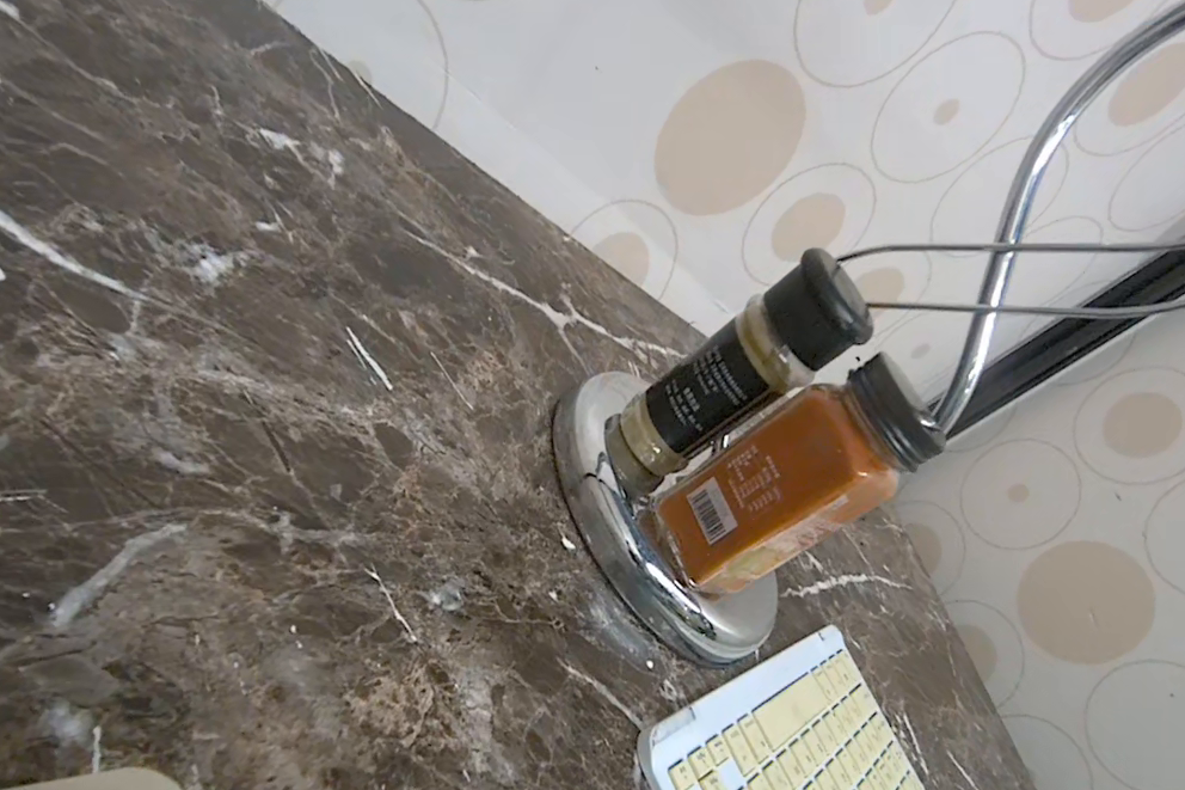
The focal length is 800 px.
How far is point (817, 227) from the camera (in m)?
0.620
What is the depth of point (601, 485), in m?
0.341
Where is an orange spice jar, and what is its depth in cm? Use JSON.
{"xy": [821, 460], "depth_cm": 29.8}
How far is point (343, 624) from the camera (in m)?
0.224
